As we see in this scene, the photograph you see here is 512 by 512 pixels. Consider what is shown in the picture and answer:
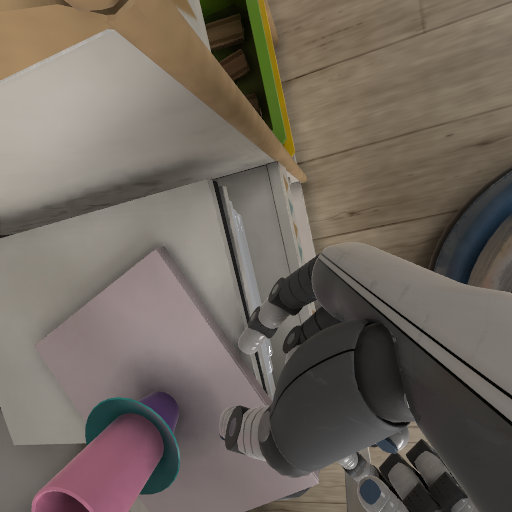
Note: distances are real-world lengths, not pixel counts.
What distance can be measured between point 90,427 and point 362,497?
8.78 inches

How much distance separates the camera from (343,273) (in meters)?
0.133

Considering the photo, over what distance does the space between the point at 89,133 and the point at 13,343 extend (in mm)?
316

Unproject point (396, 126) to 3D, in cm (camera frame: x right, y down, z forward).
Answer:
(31.5, -29.0, 66.0)

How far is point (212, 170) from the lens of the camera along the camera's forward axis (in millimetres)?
334

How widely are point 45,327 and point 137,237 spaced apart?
163mm

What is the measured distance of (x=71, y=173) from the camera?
8.86 inches

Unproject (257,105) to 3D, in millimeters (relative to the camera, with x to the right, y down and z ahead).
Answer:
(3, -257, 503)

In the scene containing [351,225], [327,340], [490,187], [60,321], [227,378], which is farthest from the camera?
[351,225]

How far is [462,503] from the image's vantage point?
0.226 meters

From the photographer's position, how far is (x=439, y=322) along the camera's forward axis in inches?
3.22

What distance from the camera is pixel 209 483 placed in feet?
0.961

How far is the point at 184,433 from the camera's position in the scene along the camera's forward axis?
0.290 meters

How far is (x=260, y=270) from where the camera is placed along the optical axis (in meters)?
0.393

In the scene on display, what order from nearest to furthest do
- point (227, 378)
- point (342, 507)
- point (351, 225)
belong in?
point (227, 378) → point (351, 225) → point (342, 507)

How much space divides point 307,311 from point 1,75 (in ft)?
1.151

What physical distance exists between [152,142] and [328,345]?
0.172m

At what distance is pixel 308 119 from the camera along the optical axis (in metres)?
0.701

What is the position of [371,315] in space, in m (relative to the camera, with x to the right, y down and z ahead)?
(0.041, 0.021, 0.105)

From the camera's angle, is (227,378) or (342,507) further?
(342,507)

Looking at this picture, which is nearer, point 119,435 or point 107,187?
point 119,435

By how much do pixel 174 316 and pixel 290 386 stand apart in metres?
0.181

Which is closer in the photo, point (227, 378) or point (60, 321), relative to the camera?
point (227, 378)
